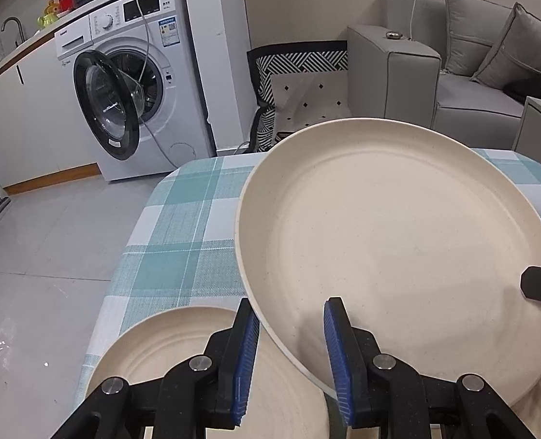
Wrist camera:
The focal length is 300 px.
Prompt: Less than 32 in between the lens and the point at (428, 12)?
Options: No | Yes
Response: No

Prompt: How much distance lies between the point at (505, 71) and the cream plate at (398, 248), point to point?
Options: 368.7 in | 53.3 in | 101.6 in | 193.5 in
Response: 53.3 in

Prompt: i need the depth for the cream plate at (398, 248)
Options: 6.2 in | 26.4 in | 12.8 in | 54.4 in
Response: 6.2 in

Prompt: Along the viewing direction, how far away is the point at (62, 281)?
Options: 37.4 in | 13.1 in | 22.1 in
Response: 37.4 in

Prompt: Report the depth value at the point at (401, 216).
Options: 12.6 in | 3.6 in | 6.7 in | 1.9 in
Response: 6.7 in

